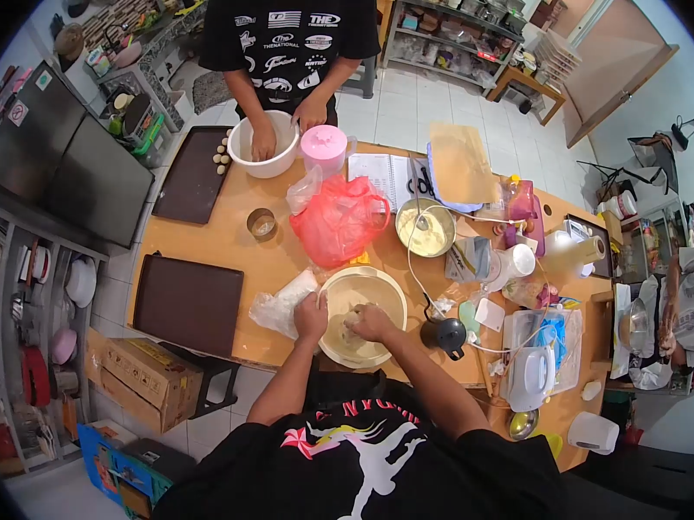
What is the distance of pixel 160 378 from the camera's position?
62.9 centimetres

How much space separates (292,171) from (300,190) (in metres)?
0.181

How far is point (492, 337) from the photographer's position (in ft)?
2.275

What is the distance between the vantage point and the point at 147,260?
683 mm

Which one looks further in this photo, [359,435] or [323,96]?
[323,96]

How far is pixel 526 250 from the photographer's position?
62.7 centimetres

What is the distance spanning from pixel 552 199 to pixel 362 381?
103.3 cm

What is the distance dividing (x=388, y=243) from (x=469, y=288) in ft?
0.922

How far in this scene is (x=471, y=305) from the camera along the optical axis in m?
0.705

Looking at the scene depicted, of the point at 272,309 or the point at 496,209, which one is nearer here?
the point at 272,309

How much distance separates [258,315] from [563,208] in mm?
1196

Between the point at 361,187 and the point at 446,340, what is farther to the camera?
the point at 361,187

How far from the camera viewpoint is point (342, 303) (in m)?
0.692

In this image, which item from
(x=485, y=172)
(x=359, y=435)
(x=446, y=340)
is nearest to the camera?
(x=359, y=435)

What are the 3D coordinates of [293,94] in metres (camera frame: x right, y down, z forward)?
(-0.156, -0.480, 0.656)

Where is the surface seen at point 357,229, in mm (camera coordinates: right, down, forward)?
(26, -79, 684)

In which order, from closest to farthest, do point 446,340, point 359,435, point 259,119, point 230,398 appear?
point 359,435 < point 446,340 < point 259,119 < point 230,398

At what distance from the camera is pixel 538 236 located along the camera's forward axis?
2.398ft

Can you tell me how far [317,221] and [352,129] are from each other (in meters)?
1.344

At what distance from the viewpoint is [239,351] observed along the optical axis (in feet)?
2.153

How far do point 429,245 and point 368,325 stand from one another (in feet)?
0.996

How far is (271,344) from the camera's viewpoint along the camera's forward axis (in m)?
0.667

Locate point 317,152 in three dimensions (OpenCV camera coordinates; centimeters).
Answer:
(-7.6, -27.5, 64.1)
